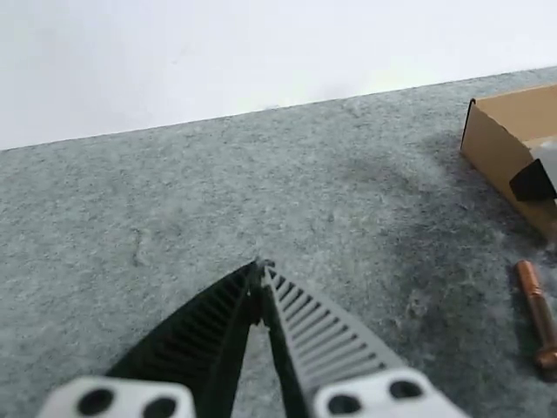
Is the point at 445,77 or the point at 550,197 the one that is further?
the point at 445,77

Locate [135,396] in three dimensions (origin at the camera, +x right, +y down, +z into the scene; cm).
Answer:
(-2.6, 3.4, 7.1)

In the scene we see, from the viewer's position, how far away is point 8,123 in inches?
16.84

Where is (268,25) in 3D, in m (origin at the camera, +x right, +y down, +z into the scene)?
(-0.010, -0.185, 0.396)

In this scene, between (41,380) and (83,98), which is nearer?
(41,380)

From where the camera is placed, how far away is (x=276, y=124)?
0.42m

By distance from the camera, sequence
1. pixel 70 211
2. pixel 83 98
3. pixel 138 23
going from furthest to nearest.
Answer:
pixel 83 98 → pixel 138 23 → pixel 70 211

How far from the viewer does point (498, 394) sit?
18.9 cm

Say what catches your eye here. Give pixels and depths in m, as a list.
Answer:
- loose bolt (534, 314): 0.212 m

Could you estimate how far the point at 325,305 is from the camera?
0.11m

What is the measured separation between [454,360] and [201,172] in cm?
25.6

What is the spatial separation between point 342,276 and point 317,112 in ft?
0.76

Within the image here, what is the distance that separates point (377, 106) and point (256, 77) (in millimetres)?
135

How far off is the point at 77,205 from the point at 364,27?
1.078 feet

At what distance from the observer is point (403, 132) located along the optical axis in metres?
0.38

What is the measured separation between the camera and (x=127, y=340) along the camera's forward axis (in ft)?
0.77

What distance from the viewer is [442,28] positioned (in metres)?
0.42

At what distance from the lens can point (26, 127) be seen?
434mm
